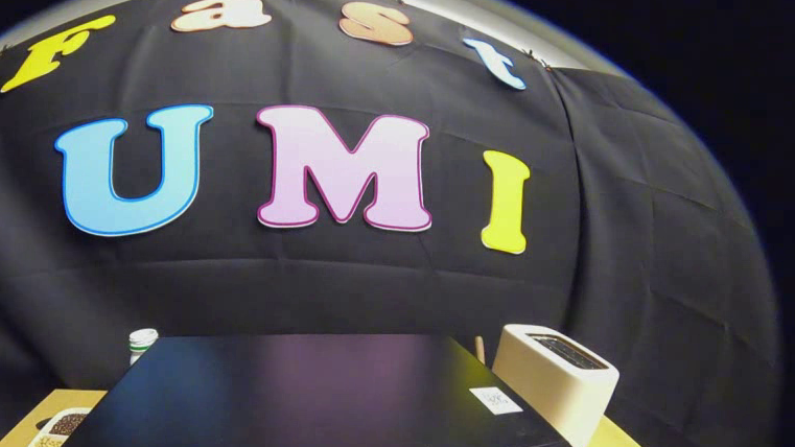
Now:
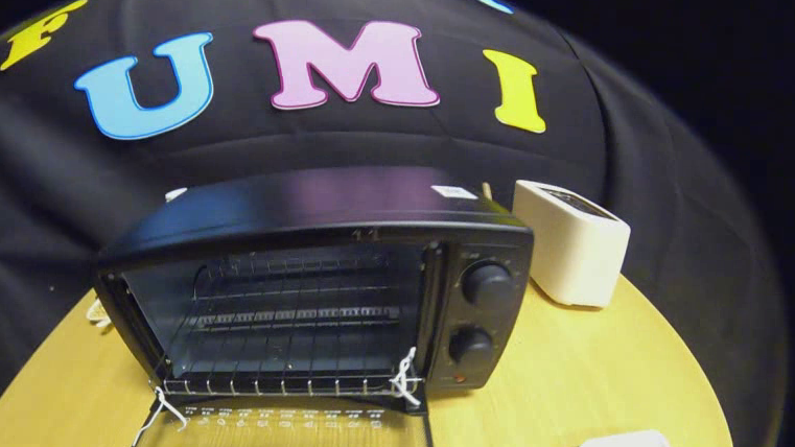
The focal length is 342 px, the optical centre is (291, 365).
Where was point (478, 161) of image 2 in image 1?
[458, 298]
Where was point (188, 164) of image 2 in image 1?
[153, 277]
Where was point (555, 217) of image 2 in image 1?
[545, 373]
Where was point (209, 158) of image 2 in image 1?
[177, 272]
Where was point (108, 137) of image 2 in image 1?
[73, 226]
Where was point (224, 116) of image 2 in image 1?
[203, 224]
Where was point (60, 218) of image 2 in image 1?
[8, 312]
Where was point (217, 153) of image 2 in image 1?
[187, 272]
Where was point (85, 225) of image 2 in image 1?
[33, 326]
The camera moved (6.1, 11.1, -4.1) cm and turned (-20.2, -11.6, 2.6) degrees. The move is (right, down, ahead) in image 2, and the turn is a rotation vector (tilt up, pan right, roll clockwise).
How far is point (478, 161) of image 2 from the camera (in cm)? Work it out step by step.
Same point in image 1: (458, 298)
Lens distortion: too large to triangulate
Depth ≈ 55.3 cm
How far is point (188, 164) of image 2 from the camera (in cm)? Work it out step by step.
Same point in image 1: (153, 277)
Lens distortion: too large to triangulate
Depth ≈ 60.3 cm
